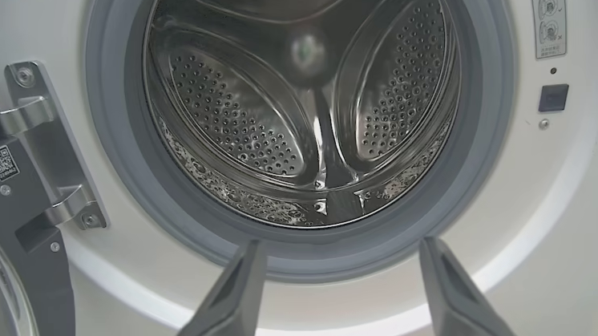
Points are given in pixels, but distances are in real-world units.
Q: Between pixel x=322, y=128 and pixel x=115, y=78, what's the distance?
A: 367 mm
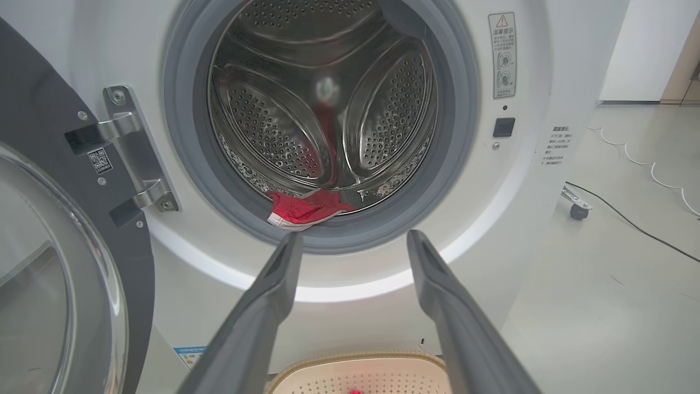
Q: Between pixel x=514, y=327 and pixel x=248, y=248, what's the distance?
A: 577 mm
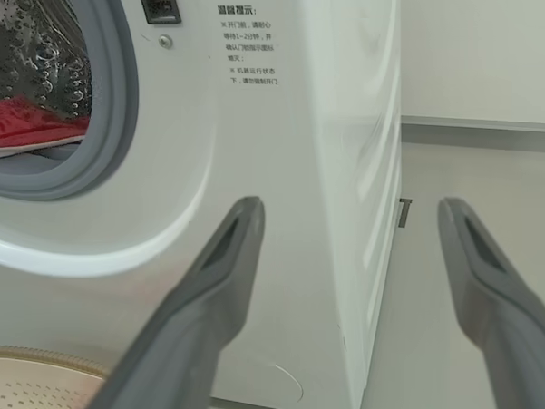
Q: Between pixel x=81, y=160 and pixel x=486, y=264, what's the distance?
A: 340 mm
